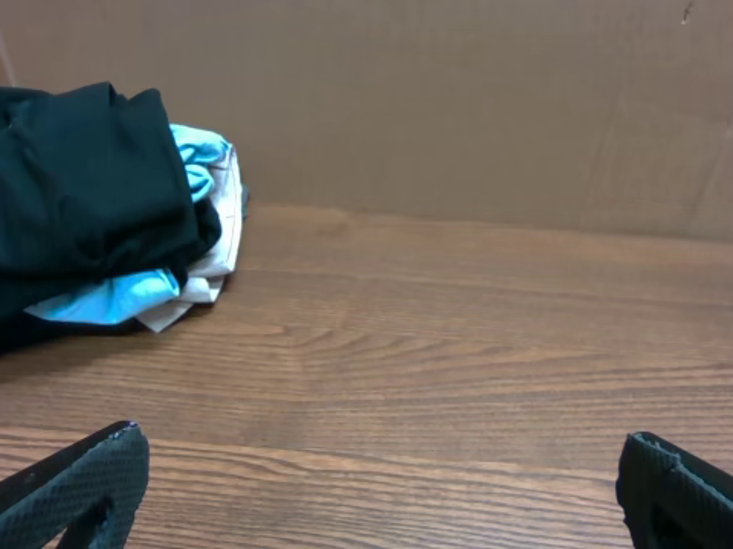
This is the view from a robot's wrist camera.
the surface at (358, 337) vs the brown cardboard wall at (507, 107) nearer camera = The surface at (358, 337).
camera range to the surface at (435, 414) = 332 mm.
est. distance the surface at (295, 491) to the brown cardboard wall at (507, 107) = 454 mm.
range to the surface at (251, 253) = 512 mm.
distance from camera to the surface at (561, 397) = 353 mm.
camera range to the surface at (45, 212) = 322 mm.
the surface at (295, 371) distance from the surface at (435, 414) = 106 mm.
